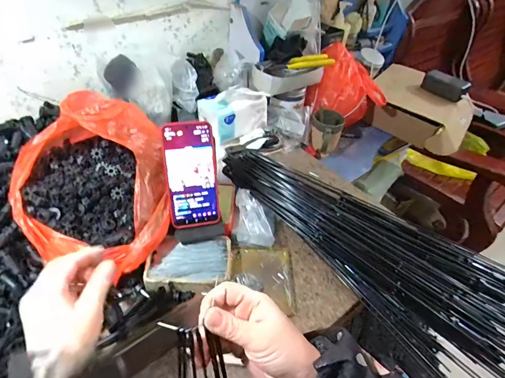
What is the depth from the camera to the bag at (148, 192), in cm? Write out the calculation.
Edges: (115, 99), (115, 284)
Physical size across the line of sight ~ 28.3 cm
Apparent size = 284 - 99 = 185 px
Focal length ~ 310 px
Distance = focal length * physical size / apparent size = 310 * 28.3 / 185 = 47.4 cm
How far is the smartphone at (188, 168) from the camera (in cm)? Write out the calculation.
Edges: (186, 121), (198, 226)
Physical size across the line of sight ~ 16.5 cm
Apparent size = sqrt((198 - 186)**2 + (226 - 121)**2) = 106 px
Distance = focal length * physical size / apparent size = 310 * 16.5 / 106 = 48.3 cm
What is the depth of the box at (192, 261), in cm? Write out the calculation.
Edges: (144, 269), (231, 264)
Physical size across the line of sight ~ 13.8 cm
Apparent size = sqrt((231 - 144)**2 + (269 - 264)**2) = 87 px
Distance = focal length * physical size / apparent size = 310 * 13.8 / 87 = 49.2 cm
